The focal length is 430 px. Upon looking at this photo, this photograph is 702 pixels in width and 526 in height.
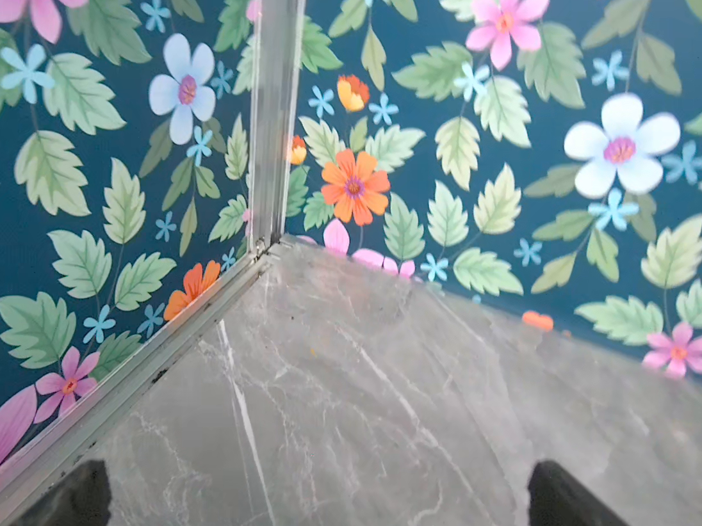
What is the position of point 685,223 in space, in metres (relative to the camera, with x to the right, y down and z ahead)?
(0.310, -0.036, 0.424)

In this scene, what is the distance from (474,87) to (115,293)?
0.39 meters

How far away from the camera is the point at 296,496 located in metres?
0.28

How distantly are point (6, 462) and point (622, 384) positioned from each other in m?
0.53

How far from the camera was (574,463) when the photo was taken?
0.34 m

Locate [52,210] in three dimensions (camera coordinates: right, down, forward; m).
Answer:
(-0.212, -0.035, 0.289)

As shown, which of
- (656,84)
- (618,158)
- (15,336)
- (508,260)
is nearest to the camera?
(15,336)

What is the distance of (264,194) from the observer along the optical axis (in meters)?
0.55

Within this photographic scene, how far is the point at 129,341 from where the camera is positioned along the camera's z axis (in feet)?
1.33

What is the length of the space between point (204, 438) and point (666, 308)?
45.6 cm

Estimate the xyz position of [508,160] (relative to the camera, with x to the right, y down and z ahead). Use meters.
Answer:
(0.160, -0.100, 0.451)

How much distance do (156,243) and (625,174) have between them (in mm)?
451

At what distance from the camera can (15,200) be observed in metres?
0.26

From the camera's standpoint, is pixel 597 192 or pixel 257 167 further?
pixel 257 167

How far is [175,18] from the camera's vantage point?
1.120 feet

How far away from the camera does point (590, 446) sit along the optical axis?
361 millimetres

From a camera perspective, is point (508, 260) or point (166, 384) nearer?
point (166, 384)

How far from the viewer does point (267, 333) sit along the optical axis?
1.307 feet

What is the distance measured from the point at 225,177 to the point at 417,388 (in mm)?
296

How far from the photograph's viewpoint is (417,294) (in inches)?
19.19

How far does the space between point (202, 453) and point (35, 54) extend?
26.4 cm

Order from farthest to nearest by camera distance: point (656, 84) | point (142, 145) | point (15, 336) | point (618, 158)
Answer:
point (618, 158), point (656, 84), point (142, 145), point (15, 336)

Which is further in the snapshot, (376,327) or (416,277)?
(416,277)
